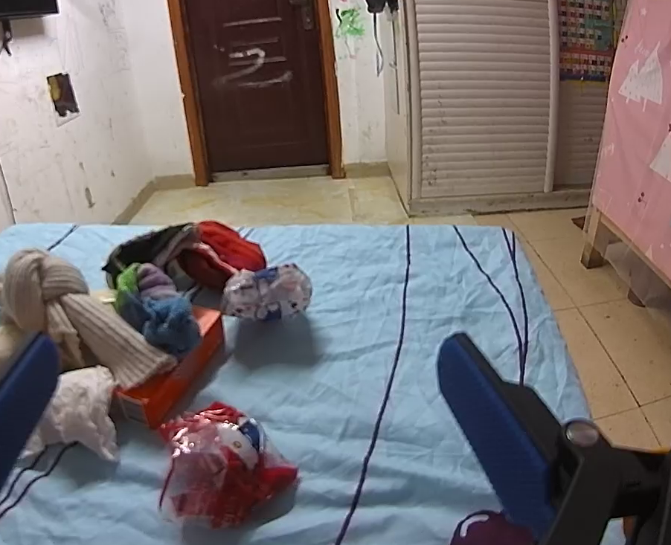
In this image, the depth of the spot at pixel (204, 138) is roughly 259cm.
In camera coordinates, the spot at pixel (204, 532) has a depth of 18cm.
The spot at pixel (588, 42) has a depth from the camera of 181cm.
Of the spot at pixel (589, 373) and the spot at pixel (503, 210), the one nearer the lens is the spot at pixel (589, 373).
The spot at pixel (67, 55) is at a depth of 159cm.
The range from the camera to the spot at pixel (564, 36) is 179cm.
